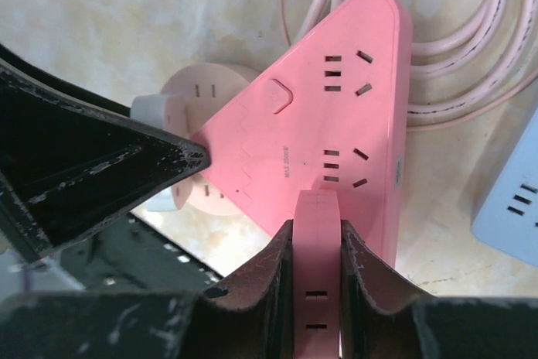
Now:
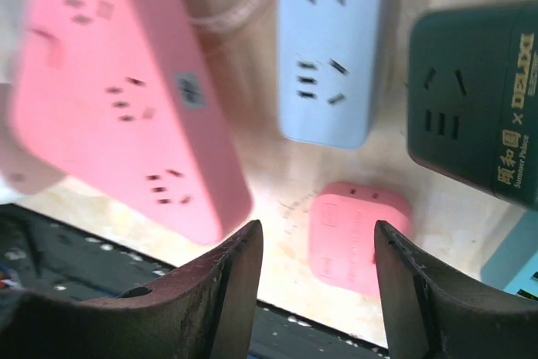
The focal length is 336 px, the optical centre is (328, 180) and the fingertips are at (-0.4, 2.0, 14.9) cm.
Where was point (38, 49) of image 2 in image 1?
[269, 94]
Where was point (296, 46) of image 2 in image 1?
[528, 171]
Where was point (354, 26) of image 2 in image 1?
out of view
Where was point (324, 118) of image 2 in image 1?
[522, 234]
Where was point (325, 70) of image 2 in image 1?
out of view
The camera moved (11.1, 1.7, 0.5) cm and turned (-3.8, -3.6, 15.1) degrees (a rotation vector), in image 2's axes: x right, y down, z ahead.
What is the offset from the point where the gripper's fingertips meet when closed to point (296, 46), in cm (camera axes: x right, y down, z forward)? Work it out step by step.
In image 1: (528, 171)
Lens distortion: small
Corrected for the turn = (528, 171) rotated by (3.8, 3.6, -15.1) degrees = (547, 91)
Disparity in x = 547 - 296 = 251 px
Pixels from centre = 547 - 328 = 219 px
Depth = (focal length * move right - pixels from centre * move ahead) / disparity = (336 * 11.1 - 219 * 0.5) / 251 = (3729.6 - 109.5) / 251 = 3620.1 / 251 = 14.4 cm
Right of the camera = (x - centre x) * depth / focal length = (296 - 328) * 14.4 / 336 = -1.4 cm
Down from the camera = (y - centre y) * depth / focal length = (46 - 180) * 14.4 / 336 = -5.7 cm
Offset = (right, down, depth) - fingertips = (-1.4, -5.7, 14.4) - (-0.4, 2.0, 14.9) = (-1.0, -7.7, -0.5) cm
If I closed now, would that point be between the fingertips? no
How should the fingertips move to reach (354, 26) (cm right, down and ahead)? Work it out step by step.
In image 1: out of view, so can't triangulate
Depth by eye ~ 13.3 cm
Right of the camera = (x - centre x) * depth / focal length = (354 - 328) * 13.3 / 336 = 1.0 cm
Down from the camera = (y - centre y) * depth / focal length = (26 - 180) * 13.3 / 336 = -6.1 cm
Offset = (right, down, depth) - fingertips = (1.0, -6.1, 13.3) - (-0.4, 2.0, 14.9) = (1.4, -8.1, -1.6) cm
If I closed now, would that point be between the fingertips? no
